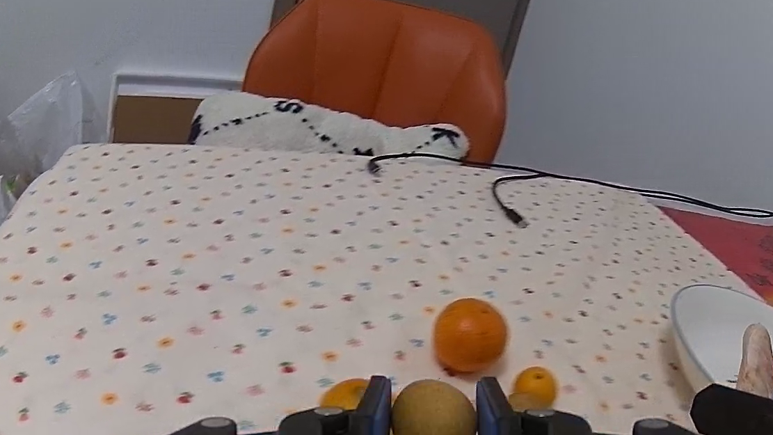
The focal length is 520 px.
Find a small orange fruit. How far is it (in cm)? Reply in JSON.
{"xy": [470, 330], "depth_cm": 27.3}
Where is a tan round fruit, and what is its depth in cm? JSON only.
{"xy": [432, 415], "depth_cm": 13.7}
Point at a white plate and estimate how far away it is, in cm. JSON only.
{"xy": [710, 318], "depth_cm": 38.3}
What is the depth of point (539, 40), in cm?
168.5
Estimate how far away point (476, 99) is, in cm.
89.1
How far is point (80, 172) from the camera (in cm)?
36.3
